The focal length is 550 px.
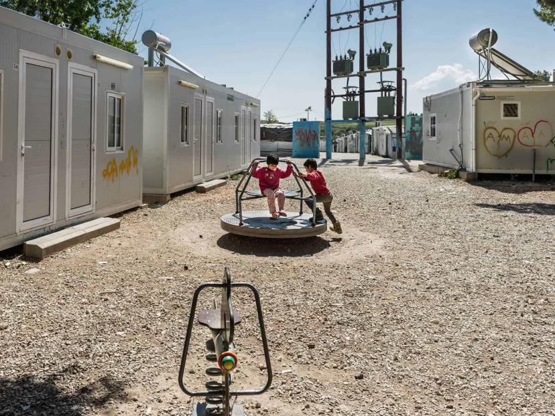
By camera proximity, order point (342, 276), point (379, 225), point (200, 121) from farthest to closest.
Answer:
point (200, 121) → point (379, 225) → point (342, 276)

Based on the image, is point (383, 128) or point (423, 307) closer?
point (423, 307)

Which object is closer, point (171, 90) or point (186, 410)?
point (186, 410)

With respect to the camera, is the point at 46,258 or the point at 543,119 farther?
the point at 543,119

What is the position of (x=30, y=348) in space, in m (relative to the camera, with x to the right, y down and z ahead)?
(-1.83, 1.04, 4.04)

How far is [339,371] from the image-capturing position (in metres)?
3.84

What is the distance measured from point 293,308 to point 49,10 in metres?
26.6

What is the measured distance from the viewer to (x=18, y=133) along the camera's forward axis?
652cm

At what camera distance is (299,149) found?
3419cm

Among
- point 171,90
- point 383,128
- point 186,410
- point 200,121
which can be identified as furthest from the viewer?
point 383,128

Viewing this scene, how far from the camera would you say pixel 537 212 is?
10.9m

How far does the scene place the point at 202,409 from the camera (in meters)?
2.96

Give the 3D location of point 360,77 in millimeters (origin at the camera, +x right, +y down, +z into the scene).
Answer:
(4568, -7220, 30586)

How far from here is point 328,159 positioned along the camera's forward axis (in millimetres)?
30675

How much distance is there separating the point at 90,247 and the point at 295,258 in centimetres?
276

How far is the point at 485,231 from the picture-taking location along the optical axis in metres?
8.94

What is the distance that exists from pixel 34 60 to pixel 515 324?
615 centimetres

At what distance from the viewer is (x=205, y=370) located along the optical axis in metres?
3.74

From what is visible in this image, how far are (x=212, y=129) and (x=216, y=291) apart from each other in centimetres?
984

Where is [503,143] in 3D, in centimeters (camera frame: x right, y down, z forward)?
(673, -192, 1663)

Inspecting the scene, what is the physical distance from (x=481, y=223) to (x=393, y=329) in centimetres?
571

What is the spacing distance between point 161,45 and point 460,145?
32.1ft

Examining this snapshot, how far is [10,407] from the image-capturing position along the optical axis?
3150 mm
